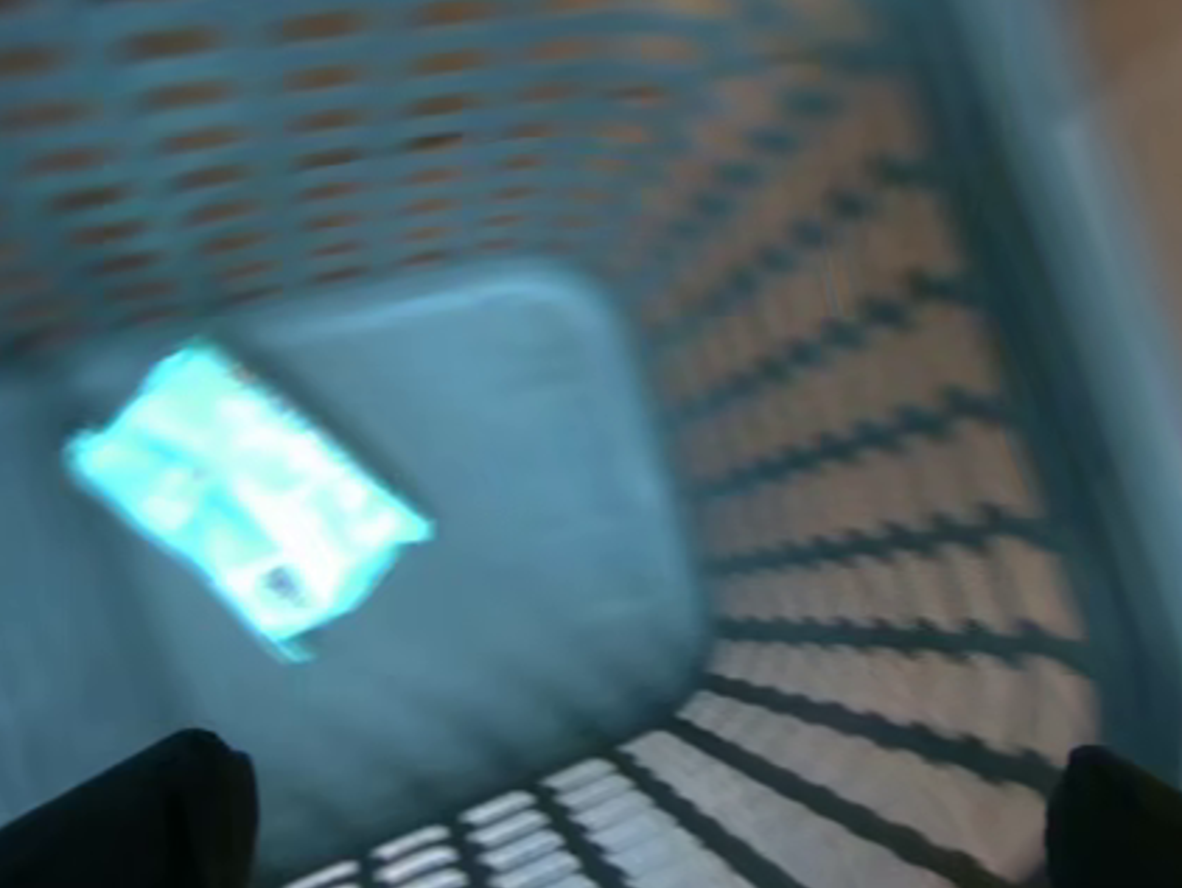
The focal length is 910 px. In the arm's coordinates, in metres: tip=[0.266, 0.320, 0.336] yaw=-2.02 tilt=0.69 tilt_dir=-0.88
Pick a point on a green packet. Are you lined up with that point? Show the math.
Green packet: at (214, 466)
Where the gripper would land if it went straight down: (403, 651)
Offset right in the image ≈ -0.077 m
Offset up in the image ≈ 0.072 m
Image right, in the arm's axes = (cos(yaw), sin(yaw)) = (cos(-2.02), sin(-2.02)) = (-0.434, -0.901)
Image up, in the arm's axes = (-sin(yaw), cos(yaw)) = (0.901, -0.434)
Move = offset right × image right + offset up × image up = -0.077 × (-0.434, -0.901) + 0.072 × (0.901, -0.434) = (0.098, 0.038) m
Target = tip + move = (0.266, 0.320) + (0.098, 0.038) = (0.364, 0.358) m
Distance to move = √(0.098² + 0.038²) = 0.105 m
Lined up (within 0.02 m)? 0.105 ≥ 0.02, so no
